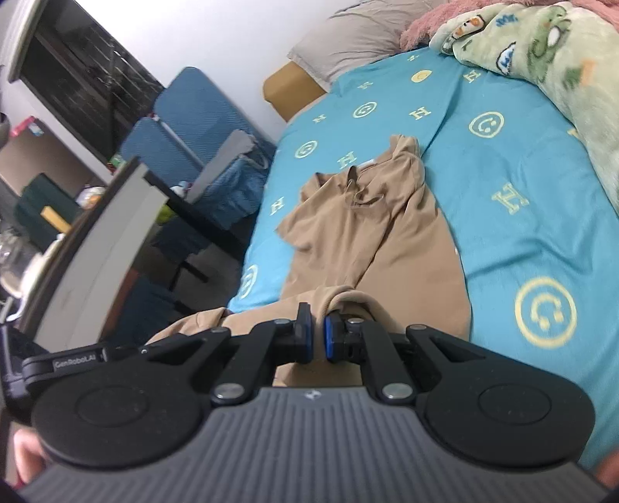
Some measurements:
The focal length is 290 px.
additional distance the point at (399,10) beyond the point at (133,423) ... 0.752 m
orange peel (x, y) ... orange peel not visible
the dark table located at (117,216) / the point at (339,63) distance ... 0.928 m
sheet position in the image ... (523,186)
